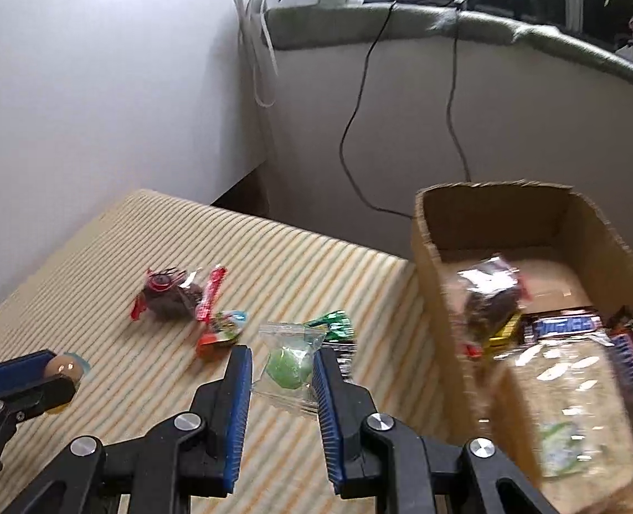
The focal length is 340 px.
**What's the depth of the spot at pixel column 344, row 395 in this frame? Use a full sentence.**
In this image, the depth of the spot at pixel column 344, row 395 is roughly 92 millimetres.

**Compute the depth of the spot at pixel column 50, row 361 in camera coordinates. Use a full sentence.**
The spot at pixel column 50, row 361 has a depth from the camera of 147 millimetres.

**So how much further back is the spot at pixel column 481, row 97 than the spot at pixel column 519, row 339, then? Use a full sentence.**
Depth-wise, the spot at pixel column 481, row 97 exceeds the spot at pixel column 519, row 339 by 223 millimetres.

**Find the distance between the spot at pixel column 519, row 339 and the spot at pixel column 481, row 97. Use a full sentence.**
From the spot at pixel column 519, row 339 to the spot at pixel column 481, row 97 it is 378 millimetres.

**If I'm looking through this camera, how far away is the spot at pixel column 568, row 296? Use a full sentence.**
From where the picture was taken, the spot at pixel column 568, row 296 is about 231 millimetres away.

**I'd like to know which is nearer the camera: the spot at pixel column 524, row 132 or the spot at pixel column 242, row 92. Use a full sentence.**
In the comparison between the spot at pixel column 524, row 132 and the spot at pixel column 242, row 92, the closer to the camera is the spot at pixel column 524, row 132.

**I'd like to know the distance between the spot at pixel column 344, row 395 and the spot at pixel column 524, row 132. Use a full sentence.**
The Euclidean distance from the spot at pixel column 344, row 395 to the spot at pixel column 524, row 132 measures 498 millimetres.

